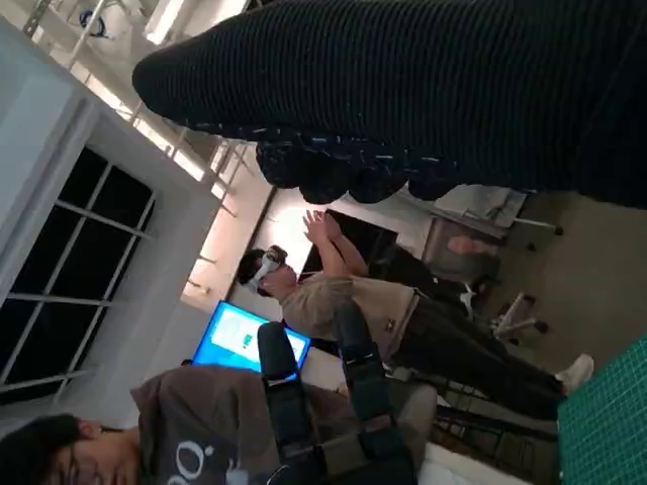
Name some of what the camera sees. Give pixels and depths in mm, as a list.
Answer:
- person [405, 313]: 1177 mm

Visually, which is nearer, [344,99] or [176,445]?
[344,99]

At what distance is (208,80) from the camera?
8.1 cm

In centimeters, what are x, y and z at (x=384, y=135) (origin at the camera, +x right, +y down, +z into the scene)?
(1.1, -1.9, 7.3)

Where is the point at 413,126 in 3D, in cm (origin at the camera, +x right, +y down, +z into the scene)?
(1.6, -1.9, 6.9)

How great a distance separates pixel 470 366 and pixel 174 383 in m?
0.84

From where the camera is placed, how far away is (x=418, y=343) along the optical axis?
1.18 metres

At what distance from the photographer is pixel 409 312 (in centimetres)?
118.5

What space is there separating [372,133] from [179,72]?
43 mm

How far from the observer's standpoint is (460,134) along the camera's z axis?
0.216 ft

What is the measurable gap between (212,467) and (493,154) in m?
0.76

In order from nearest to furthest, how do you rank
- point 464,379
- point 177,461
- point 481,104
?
1. point 481,104
2. point 177,461
3. point 464,379

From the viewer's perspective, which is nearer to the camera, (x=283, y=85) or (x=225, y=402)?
(x=283, y=85)

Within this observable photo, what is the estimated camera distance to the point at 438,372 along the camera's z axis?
121.7 cm

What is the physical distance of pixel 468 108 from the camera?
0.208ft

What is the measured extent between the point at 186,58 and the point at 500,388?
133.3cm

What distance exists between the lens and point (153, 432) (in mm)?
714

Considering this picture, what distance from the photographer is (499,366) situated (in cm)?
119.1
